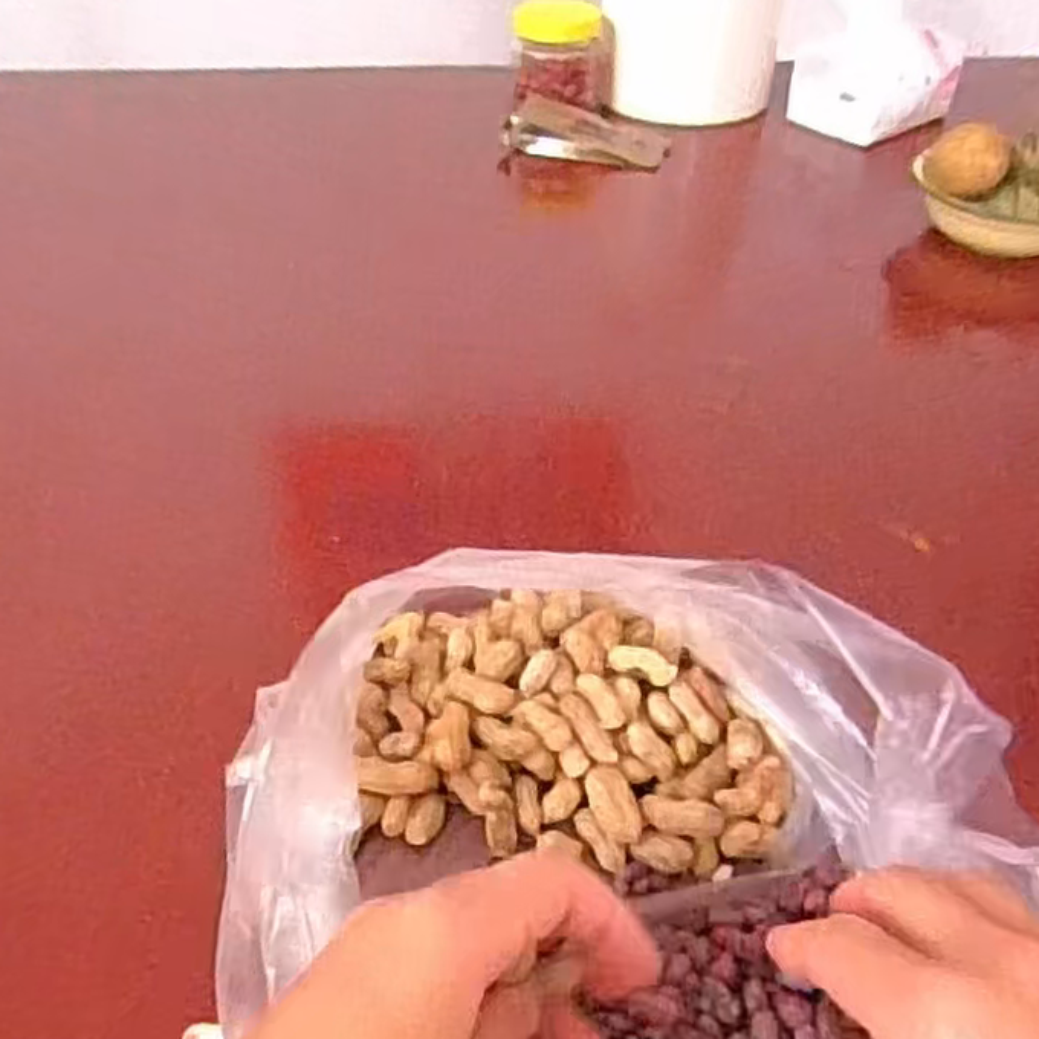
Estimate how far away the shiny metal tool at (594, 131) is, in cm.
83.0
